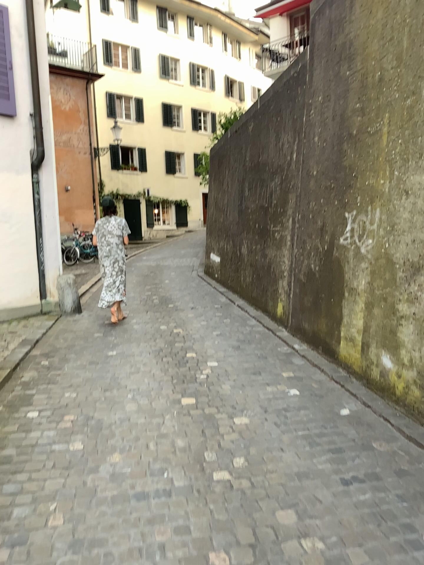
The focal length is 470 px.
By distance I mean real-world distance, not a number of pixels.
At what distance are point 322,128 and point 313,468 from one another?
3.40m

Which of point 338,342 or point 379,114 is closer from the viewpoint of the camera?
point 379,114

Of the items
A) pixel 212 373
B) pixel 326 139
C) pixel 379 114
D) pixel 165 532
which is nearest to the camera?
pixel 165 532

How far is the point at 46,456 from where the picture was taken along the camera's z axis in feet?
9.24

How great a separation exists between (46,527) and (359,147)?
11.7 feet

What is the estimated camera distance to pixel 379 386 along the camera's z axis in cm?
363

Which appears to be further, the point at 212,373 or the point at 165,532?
the point at 212,373

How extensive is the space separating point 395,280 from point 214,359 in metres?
1.93

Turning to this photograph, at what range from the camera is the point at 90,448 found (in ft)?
9.54

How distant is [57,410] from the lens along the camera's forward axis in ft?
11.3

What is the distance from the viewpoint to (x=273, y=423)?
324 cm

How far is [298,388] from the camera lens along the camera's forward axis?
152 inches

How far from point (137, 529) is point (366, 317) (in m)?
2.43

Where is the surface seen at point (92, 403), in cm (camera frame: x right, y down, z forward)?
(-90, 92, 355)

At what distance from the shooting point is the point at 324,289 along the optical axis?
4.62 meters

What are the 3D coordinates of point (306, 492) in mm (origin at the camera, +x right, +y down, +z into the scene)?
(489, 1099, 2455)

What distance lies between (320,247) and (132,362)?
2175mm

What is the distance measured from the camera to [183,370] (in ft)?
14.1

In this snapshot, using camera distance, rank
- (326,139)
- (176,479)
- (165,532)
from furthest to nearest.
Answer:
1. (326,139)
2. (176,479)
3. (165,532)

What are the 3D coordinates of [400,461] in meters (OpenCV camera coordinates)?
(1.09, 1.05, 2.74)

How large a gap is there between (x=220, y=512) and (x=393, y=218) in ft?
7.77

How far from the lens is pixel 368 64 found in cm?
396
